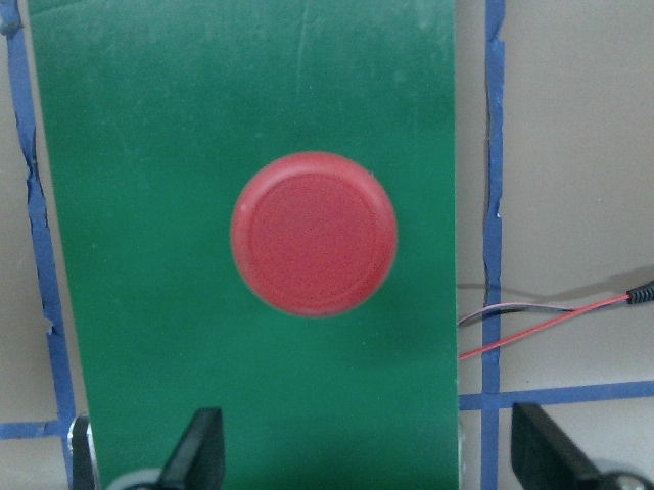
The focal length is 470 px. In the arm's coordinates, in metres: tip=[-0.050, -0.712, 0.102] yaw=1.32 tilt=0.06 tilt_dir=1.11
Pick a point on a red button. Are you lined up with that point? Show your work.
Red button: at (314, 229)
Spot straight below the gripper: (354, 380)
Gap right in the image ≈ -0.014 m
Gap up in the image ≈ 0.064 m
Image right, in the arm's axes = (cos(yaw), sin(yaw)) = (cos(1.32), sin(1.32)) = (0.248, 0.969)
Image up, in the arm's axes = (-sin(yaw), cos(yaw)) = (-0.969, 0.248)
Move = gap right * image right + gap up * image up = -0.014 * (0.248, 0.969) + 0.064 * (-0.969, 0.248) = (-0.065, 0.002) m
Target = tip + move = (-0.050, -0.712) + (-0.065, 0.002) = (-0.115, -0.710) m
Distance to move = sqrt((-0.065)^2 + 0.002^2) = 0.065 m
Lined up (within 0.02 m)? 0.065 >= 0.02, so no
